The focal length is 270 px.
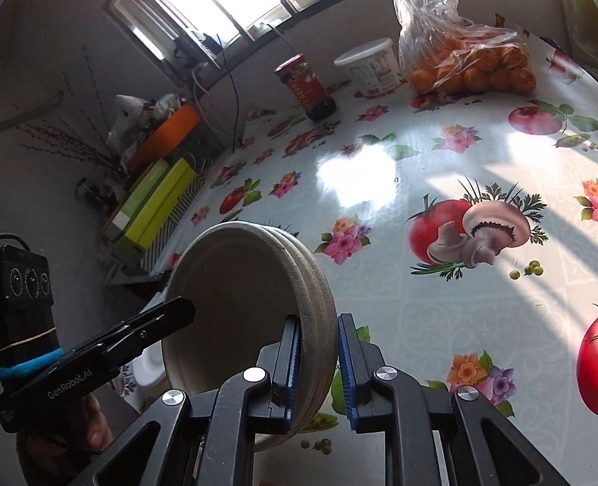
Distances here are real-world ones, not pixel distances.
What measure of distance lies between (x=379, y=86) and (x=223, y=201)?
0.37 m

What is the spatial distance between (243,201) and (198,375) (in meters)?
0.34

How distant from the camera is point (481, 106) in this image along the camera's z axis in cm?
24.7

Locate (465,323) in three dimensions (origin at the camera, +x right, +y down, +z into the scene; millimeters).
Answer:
(106, 51, 140)

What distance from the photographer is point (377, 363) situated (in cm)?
8.3

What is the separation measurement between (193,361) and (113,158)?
1.01m

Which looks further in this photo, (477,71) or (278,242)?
(477,71)

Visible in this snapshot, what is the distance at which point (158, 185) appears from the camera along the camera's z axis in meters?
0.67

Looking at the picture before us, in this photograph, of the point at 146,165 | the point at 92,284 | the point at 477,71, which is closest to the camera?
the point at 477,71

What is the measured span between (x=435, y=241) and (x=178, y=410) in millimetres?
200

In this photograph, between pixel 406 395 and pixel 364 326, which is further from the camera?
pixel 364 326

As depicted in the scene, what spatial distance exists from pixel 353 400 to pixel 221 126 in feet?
2.81

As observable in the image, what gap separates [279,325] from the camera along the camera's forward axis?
0.16 m

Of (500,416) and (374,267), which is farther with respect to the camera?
(374,267)

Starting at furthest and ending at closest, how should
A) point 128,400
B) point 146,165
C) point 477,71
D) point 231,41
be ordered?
point 146,165
point 231,41
point 128,400
point 477,71

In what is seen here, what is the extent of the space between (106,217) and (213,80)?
0.72 metres

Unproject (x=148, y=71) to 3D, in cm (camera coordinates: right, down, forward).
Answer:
(-49.5, -55.8, 63.1)

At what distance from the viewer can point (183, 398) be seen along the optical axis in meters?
0.06

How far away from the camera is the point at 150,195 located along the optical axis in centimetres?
64.8

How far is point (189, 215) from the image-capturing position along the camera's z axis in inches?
25.30

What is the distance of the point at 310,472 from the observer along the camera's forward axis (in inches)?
5.25

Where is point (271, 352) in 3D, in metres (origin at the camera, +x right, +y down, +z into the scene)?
(-0.011, 0.040, 0.092)

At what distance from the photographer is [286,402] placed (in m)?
0.07
